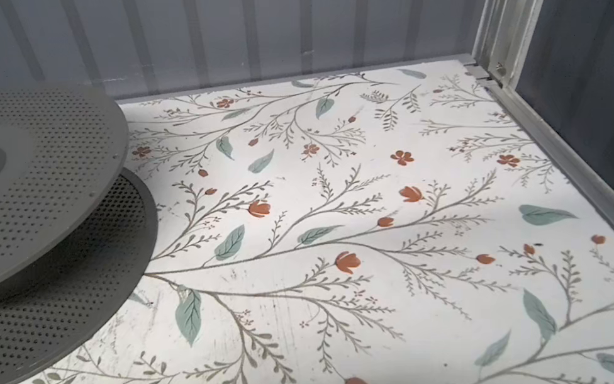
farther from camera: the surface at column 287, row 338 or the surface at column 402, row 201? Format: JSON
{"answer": "surface at column 402, row 201"}
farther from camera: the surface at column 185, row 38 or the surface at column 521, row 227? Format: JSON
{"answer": "surface at column 185, row 38"}
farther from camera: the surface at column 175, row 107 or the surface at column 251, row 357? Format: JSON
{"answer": "surface at column 175, row 107"}
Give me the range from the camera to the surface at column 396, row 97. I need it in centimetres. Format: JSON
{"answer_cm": 39.8}
